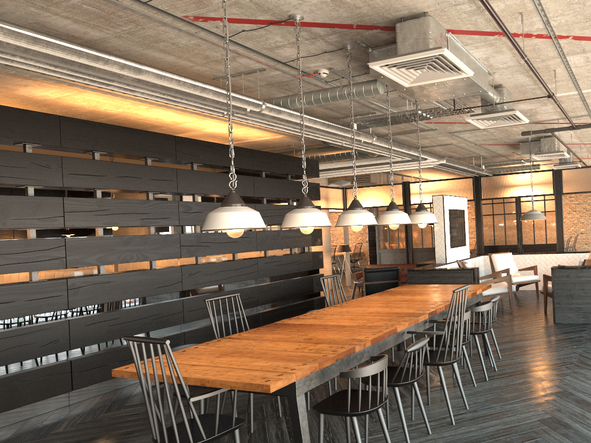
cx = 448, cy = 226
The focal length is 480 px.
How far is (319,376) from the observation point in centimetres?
274

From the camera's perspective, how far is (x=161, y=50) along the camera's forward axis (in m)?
4.00

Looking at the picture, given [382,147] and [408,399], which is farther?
[382,147]

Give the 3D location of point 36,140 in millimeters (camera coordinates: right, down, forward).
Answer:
(-3725, -778, 4347)

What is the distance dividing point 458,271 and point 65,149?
513cm

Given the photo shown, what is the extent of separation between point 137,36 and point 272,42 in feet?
3.23

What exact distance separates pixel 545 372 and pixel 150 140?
4.97 meters

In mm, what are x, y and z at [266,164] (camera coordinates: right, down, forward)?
(-2658, -903, 7026)

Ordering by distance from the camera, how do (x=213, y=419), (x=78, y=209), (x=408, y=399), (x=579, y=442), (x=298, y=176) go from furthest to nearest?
1. (x=298, y=176)
2. (x=78, y=209)
3. (x=408, y=399)
4. (x=579, y=442)
5. (x=213, y=419)

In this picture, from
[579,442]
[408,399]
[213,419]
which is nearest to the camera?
[213,419]

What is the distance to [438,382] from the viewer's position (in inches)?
184

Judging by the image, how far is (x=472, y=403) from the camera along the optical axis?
407 cm

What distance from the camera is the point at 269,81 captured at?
16.2 feet

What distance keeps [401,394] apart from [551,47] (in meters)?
3.45

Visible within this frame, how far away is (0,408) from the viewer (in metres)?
4.02

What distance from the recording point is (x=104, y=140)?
4.90 m

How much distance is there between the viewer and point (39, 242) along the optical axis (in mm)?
4332

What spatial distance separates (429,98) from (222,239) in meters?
3.34

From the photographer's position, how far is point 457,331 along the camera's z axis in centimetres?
376

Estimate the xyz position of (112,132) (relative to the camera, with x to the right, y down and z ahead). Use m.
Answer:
(-3.48, -0.97, 4.98)

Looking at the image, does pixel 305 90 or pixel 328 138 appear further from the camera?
pixel 328 138

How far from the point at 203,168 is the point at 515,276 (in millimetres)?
6091

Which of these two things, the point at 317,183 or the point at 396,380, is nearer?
the point at 396,380
